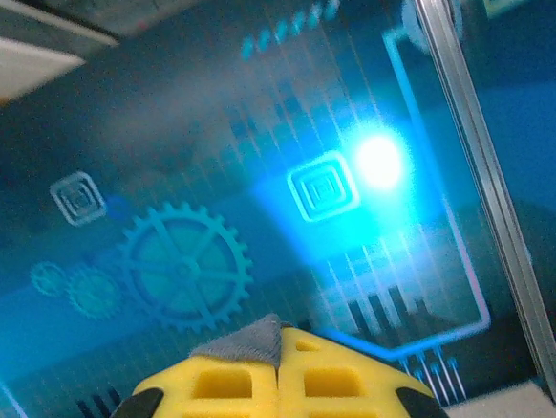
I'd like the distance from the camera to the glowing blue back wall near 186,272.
766 mm
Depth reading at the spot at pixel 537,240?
623 mm
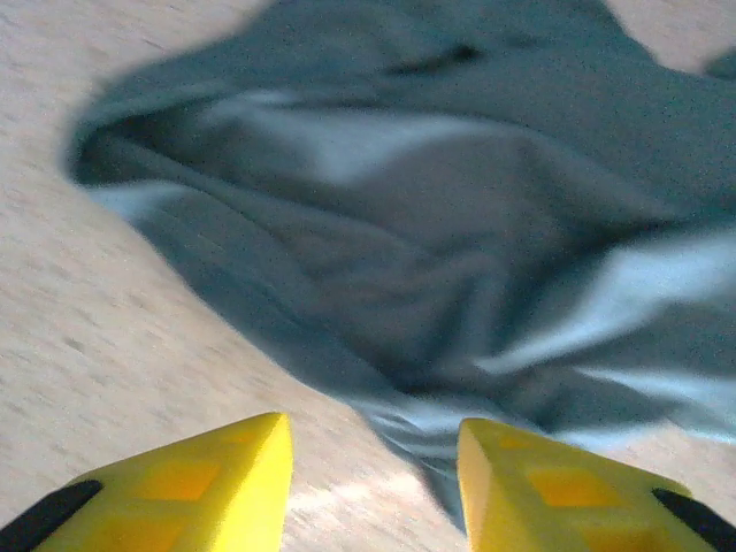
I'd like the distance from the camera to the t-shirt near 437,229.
204 mm
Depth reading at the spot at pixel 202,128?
170 mm
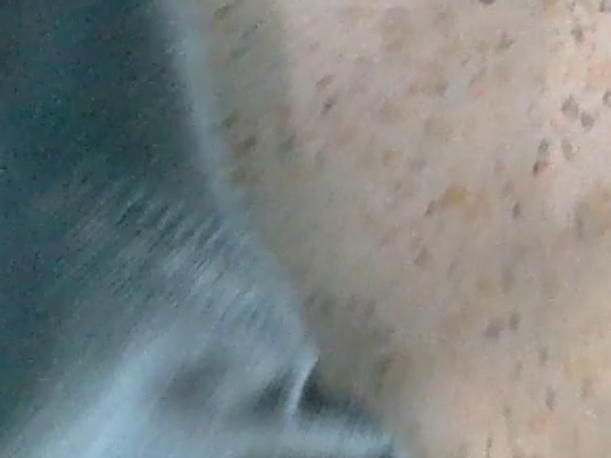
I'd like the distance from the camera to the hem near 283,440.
139 mm
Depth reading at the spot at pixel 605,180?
121 mm
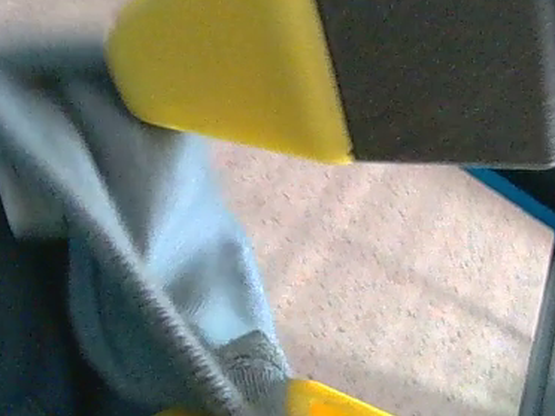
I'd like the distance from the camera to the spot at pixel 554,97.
77 mm
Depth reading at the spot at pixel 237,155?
524 mm
